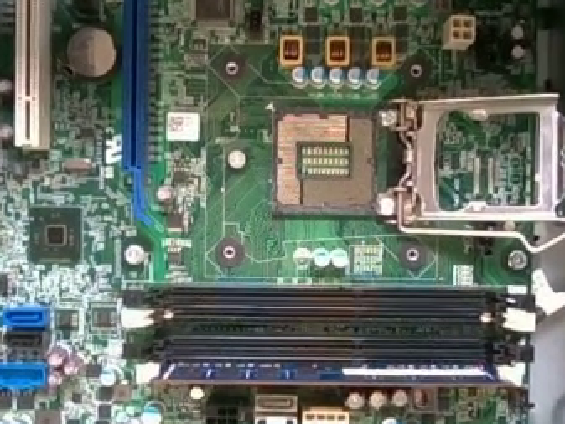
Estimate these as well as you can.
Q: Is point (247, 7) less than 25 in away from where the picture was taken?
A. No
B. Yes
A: B
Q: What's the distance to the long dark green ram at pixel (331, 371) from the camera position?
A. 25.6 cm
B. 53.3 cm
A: A
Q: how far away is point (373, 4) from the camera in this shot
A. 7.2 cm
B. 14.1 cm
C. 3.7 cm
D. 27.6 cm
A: D
